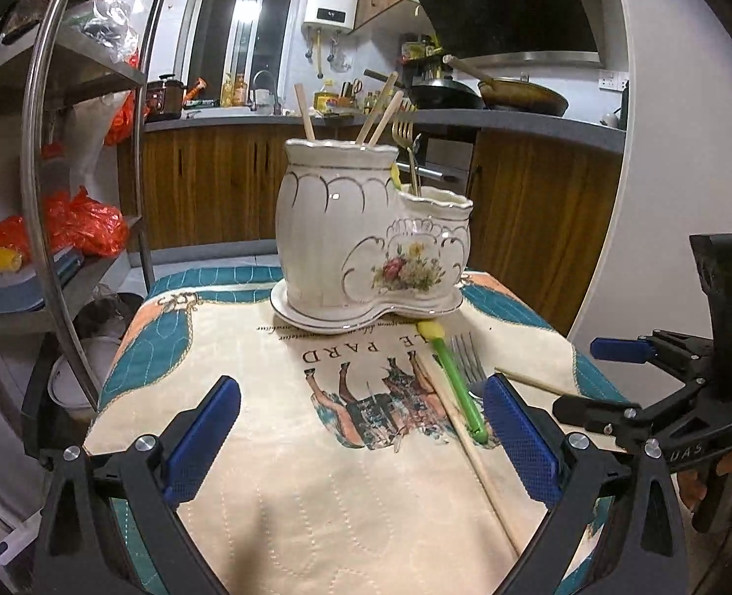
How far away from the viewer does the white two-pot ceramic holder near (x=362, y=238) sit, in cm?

20.0 cm

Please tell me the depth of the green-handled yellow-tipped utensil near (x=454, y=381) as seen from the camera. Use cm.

21.5 cm

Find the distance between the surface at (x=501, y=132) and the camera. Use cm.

56.3 cm

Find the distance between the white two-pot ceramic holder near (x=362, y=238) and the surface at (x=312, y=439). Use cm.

13.1 cm

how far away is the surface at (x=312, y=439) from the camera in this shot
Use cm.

15.9 cm

